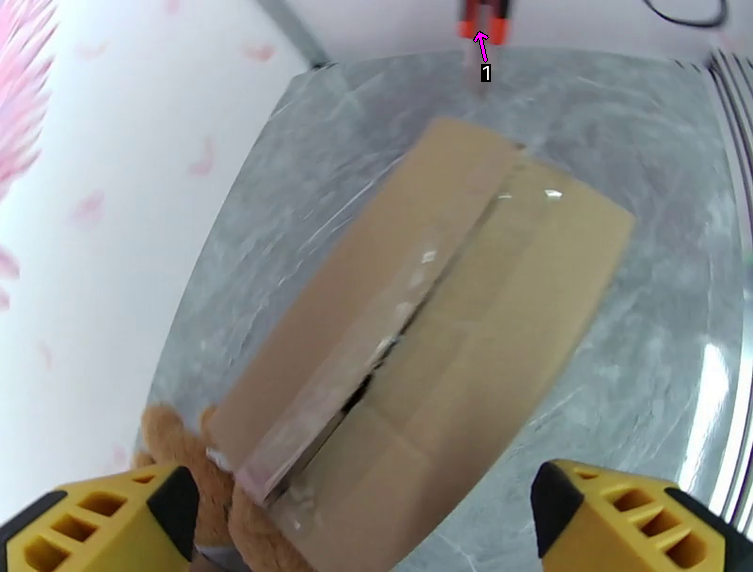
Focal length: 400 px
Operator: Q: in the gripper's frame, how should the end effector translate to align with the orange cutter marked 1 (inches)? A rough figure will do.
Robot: 3 inches right, 5 inches up.
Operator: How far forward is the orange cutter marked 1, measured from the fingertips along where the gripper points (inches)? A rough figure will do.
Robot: 7 inches.
